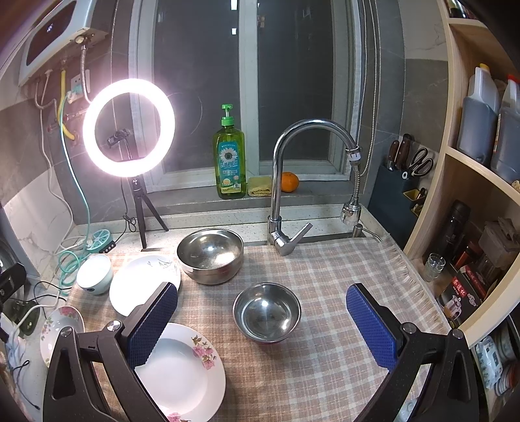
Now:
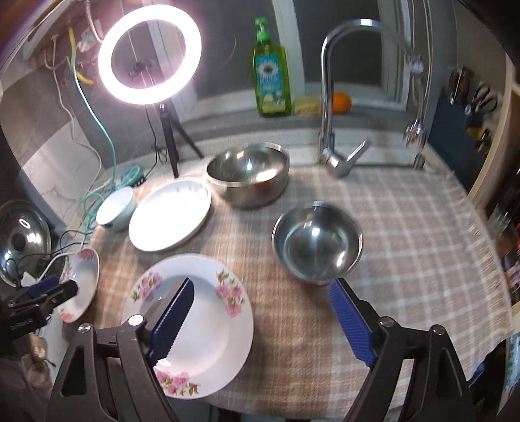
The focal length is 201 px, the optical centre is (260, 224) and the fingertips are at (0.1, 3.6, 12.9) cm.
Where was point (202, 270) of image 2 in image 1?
[179, 335]
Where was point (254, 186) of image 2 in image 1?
[217, 270]
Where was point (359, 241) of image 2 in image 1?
[299, 310]
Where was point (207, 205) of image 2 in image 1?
[178, 281]
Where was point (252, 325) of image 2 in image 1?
[224, 374]
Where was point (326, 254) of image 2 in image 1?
[274, 321]
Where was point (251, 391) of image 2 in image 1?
out of view
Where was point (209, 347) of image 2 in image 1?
[193, 392]
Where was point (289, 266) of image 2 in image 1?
[247, 330]
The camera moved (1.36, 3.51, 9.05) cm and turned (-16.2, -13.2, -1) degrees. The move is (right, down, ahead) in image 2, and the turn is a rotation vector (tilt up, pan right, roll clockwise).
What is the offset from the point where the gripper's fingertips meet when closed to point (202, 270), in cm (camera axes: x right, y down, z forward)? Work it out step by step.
Same point in image 1: (179, 335)
Lens distortion: too large to triangulate
Depth by eye ≈ 26.8 cm
Right of the camera ≈ -8.2 cm
Down from the camera ≈ 6.4 cm
From the fingertips = (right, down, depth) - fingertips = (-8.2, 6.4, 26.8) - (0.1, 3.6, 12.9) = (-8.3, 2.8, 13.9) cm
Between the fingers? no
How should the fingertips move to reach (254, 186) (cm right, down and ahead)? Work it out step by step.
Same point in image 1: (217, 270)
Lens distortion: too large to triangulate
Depth by eye ≈ 29.0 cm
Right of the camera ≈ -0.9 cm
Down from the camera ≈ -5.7 cm
From the fingertips = (right, down, depth) - fingertips = (-0.9, -5.7, 29.0) - (0.1, 3.6, 12.9) = (-1.0, -9.3, 16.1) cm
Between the fingers? no
